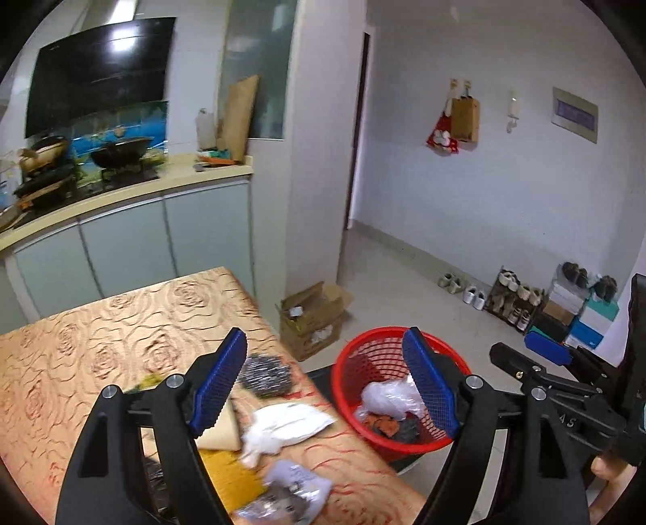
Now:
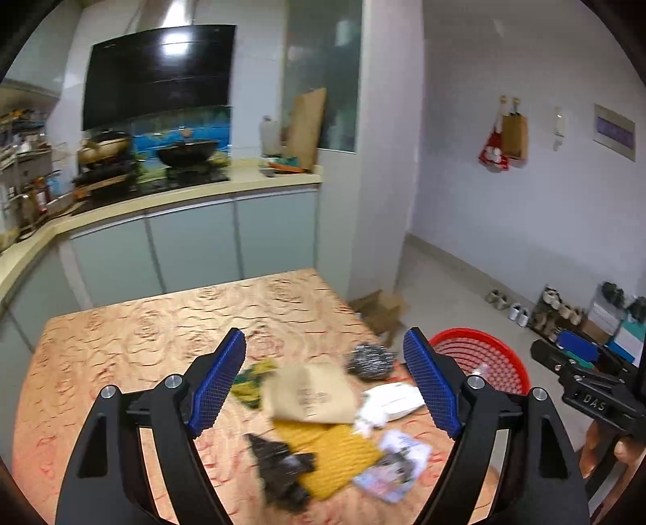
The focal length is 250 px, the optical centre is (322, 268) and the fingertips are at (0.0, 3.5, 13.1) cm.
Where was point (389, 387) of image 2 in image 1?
[282, 407]
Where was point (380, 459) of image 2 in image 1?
[265, 493]
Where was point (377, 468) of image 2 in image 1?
[263, 503]
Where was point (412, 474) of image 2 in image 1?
[305, 512]
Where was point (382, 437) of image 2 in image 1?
[272, 466]
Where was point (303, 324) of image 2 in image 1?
[203, 331]
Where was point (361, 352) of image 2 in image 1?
[249, 366]
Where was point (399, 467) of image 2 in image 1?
[289, 504]
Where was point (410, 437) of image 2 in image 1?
[303, 469]
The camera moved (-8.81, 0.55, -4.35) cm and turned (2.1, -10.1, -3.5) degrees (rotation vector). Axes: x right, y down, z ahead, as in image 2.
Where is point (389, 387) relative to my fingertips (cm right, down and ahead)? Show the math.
Match in image 1: (282, 407)
Lens distortion: too large to triangulate
Depth by eye ≈ 25.5 cm
Right of the camera ≈ 7.7 cm
Down from the camera ≈ 13.6 cm
Offset = (right, down, depth) − fingertips = (7.7, 13.6, 25.5) − (0.0, 3.5, 13.1) = (7.7, 10.1, 12.4) cm
If I closed now, would that point be between the fingertips? no
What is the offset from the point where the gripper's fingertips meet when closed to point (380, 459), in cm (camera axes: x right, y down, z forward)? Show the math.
Match in image 1: (265, 493)
Lens distortion: too large to triangulate
Depth by eye ≈ 18.0 cm
Right of the camera ≈ 5.5 cm
Down from the camera ≈ 18.1 cm
Offset = (right, down, depth) − fingertips = (5.5, 18.1, 18.0) − (0.0, 3.5, 13.1) = (5.5, 14.6, 4.9) cm
If I closed now, would that point be between the fingertips? no
